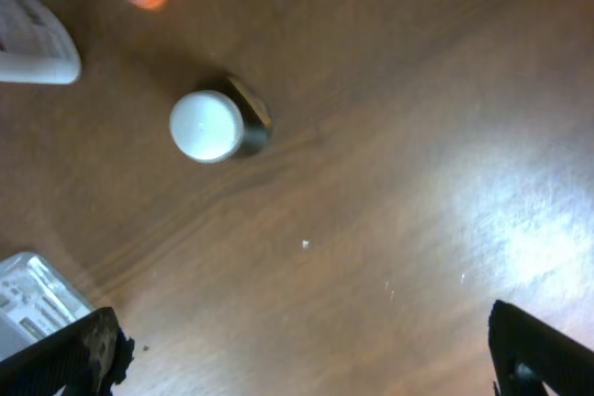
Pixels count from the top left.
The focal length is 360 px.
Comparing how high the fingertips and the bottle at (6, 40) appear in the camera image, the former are lower.
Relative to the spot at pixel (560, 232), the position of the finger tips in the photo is lower.
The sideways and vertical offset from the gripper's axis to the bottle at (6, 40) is 155 mm to the left and 69 mm up.
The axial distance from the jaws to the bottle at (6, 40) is 137 mm.
